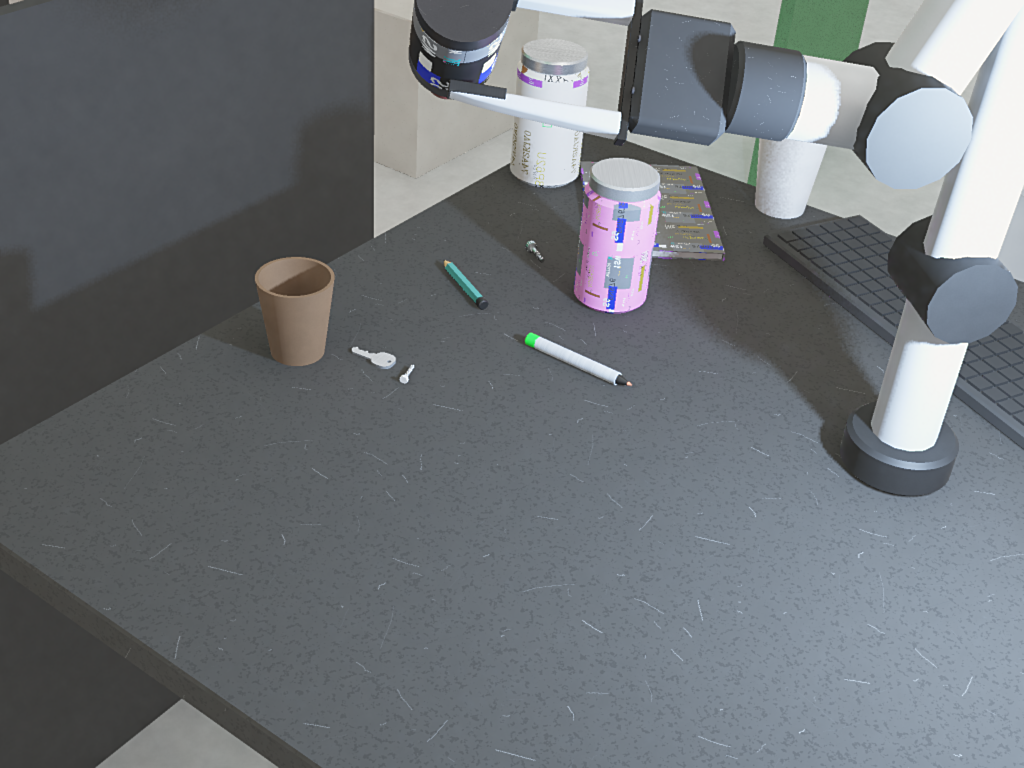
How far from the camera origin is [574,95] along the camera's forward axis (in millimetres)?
1396

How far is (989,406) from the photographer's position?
1.14 metres

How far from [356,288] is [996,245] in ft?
1.95

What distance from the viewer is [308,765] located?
80.8cm

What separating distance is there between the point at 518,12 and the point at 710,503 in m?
2.77

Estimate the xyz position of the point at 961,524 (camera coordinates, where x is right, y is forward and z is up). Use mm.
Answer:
(358, 1031, -112)

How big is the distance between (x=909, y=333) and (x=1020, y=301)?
15.34 inches

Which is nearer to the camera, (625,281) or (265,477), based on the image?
(265,477)

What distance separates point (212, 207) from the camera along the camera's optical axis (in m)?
1.63

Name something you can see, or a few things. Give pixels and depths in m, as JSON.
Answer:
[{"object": "jar", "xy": [542, 143], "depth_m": 1.421}, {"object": "marker", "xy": [576, 360], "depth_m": 1.166}]

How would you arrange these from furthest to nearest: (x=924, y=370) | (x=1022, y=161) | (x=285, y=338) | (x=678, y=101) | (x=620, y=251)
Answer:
(x=620, y=251) > (x=285, y=338) > (x=924, y=370) > (x=1022, y=161) > (x=678, y=101)

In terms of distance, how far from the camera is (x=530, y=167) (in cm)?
144.2

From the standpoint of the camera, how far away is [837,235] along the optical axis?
1.38m

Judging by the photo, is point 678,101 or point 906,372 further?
point 906,372

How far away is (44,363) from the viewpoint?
1.50m

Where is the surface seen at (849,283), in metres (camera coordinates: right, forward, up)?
(0.338, 1.295, 0.101)

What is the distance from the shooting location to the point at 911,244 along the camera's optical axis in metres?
0.98

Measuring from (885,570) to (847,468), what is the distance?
0.12 metres
